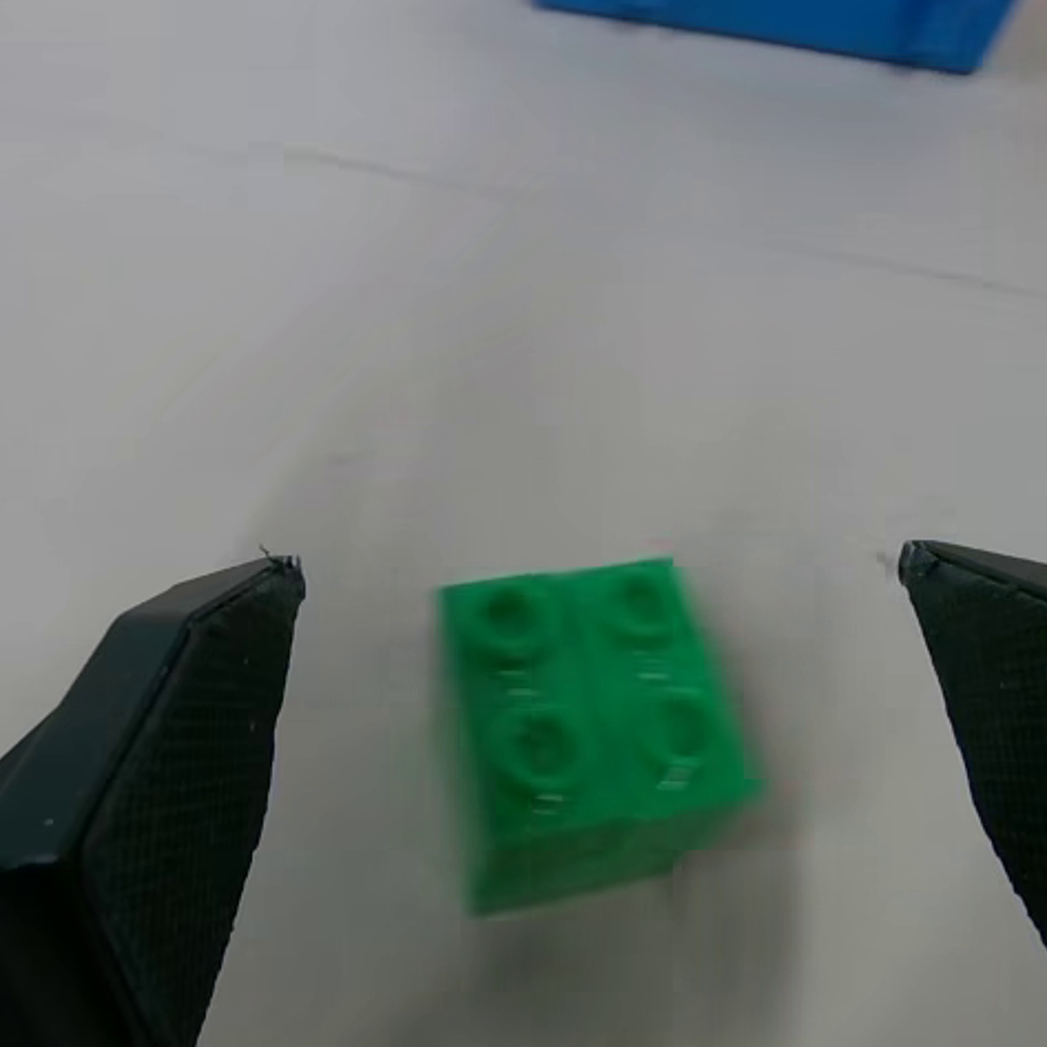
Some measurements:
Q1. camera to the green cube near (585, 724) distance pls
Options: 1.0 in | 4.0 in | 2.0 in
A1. 4.0 in

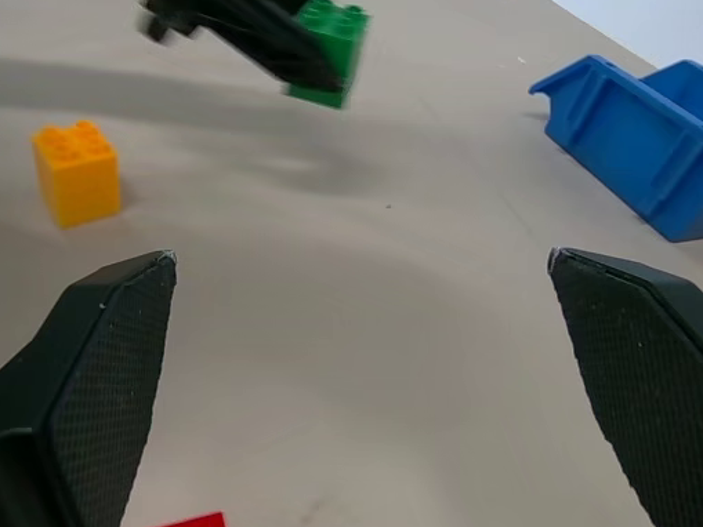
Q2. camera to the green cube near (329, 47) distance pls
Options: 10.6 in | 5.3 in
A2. 10.6 in

